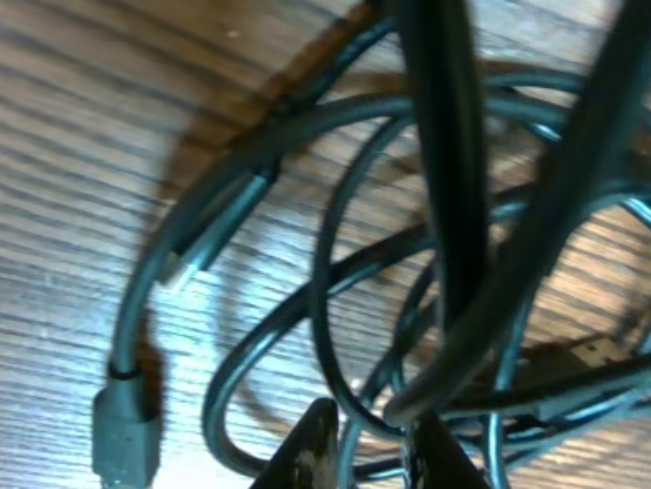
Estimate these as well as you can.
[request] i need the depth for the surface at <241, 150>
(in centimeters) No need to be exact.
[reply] Roughly 10 cm from the viewpoint.
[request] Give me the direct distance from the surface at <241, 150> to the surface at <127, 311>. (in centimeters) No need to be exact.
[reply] roughly 4 cm
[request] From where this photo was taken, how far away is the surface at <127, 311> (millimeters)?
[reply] 119 mm, roughly.
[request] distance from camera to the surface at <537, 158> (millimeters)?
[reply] About 111 mm from the camera.
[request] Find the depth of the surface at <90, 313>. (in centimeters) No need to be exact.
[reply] Looks like 12 cm.
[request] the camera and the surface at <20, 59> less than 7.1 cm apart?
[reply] no
